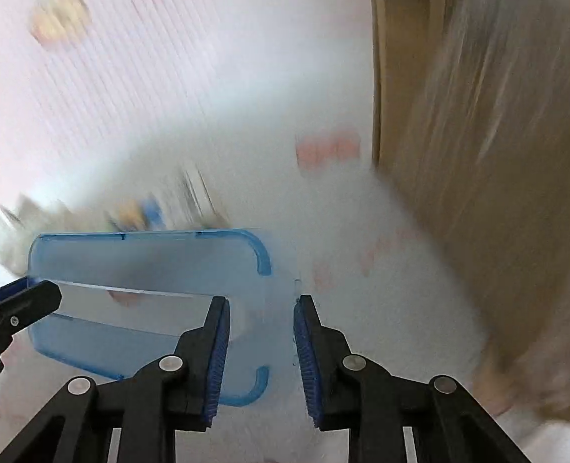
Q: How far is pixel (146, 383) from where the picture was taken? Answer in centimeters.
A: 6.2
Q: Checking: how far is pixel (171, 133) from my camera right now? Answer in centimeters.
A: 25.5
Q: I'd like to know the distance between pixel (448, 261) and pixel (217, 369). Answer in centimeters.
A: 15.8
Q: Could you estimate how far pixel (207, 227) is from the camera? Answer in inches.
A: 8.4
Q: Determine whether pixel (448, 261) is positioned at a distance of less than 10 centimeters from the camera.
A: No
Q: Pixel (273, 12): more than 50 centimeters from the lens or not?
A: No
